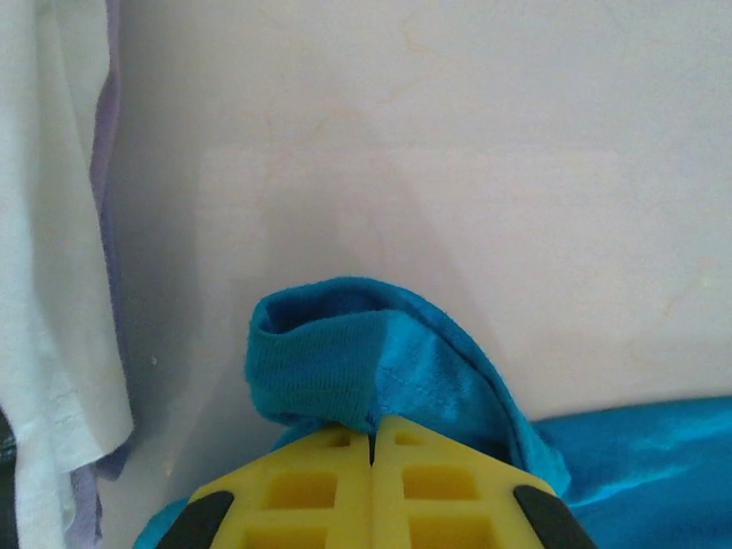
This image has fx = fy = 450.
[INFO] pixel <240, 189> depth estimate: 6 inches
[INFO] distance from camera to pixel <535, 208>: 7 inches
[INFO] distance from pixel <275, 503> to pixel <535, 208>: 6 inches
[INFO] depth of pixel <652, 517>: 7 inches
